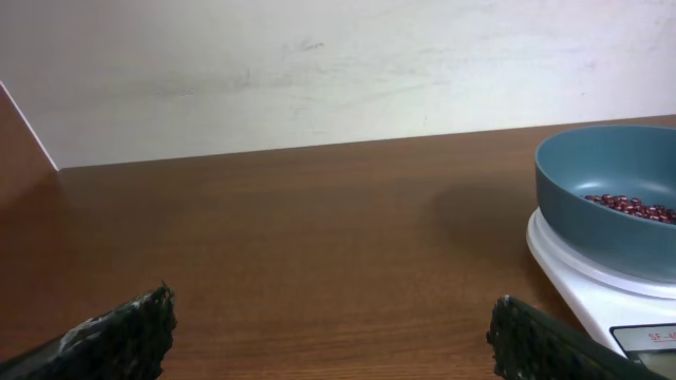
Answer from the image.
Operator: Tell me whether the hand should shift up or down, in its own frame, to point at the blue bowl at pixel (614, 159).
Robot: down
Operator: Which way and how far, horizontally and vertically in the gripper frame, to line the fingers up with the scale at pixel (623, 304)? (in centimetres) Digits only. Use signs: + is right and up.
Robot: [21.3, -11.5]
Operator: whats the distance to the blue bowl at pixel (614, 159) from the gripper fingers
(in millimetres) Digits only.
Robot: 371
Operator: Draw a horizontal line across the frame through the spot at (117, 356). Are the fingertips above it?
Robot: yes
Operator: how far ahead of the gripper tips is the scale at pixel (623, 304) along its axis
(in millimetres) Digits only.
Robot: 119
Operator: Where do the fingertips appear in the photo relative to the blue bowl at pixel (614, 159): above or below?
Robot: below
